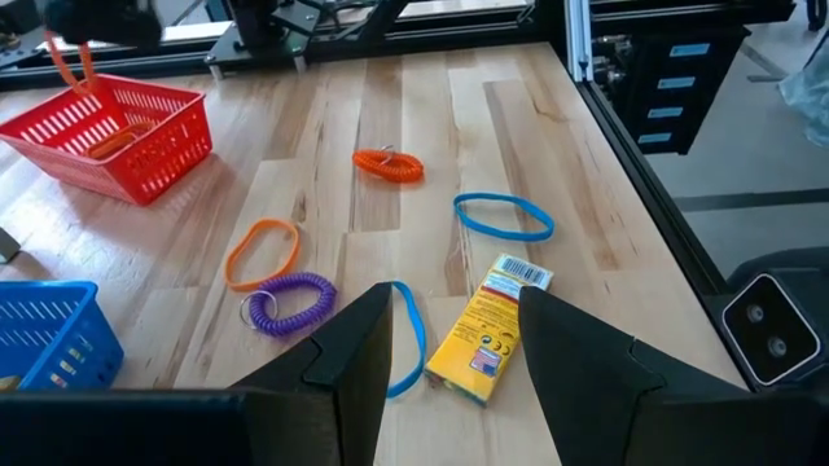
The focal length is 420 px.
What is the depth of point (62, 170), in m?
0.36
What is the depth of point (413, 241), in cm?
30.5
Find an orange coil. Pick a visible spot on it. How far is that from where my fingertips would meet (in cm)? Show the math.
Where the fingertips would meet: at (456, 309), depth: about 11.0 cm
Orange coil: at (395, 166), depth: about 35.6 cm
Forward = object depth - fingertip depth = 35.6 - 11.0 = 24.6 cm
Right of the fingertips: about -2.8 cm
Down from the fingertips: about -7.8 cm
Straight-line distance = sqrt(forward^2 + right^2 + down^2) = sqrt(24.6^2 + (-2.8)^2 + (-7.8)^2) = 26.0 cm
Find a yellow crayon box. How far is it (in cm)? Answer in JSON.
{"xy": [468, 363], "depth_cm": 22.2}
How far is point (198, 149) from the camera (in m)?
0.39
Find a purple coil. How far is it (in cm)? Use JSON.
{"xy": [280, 328], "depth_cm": 25.3}
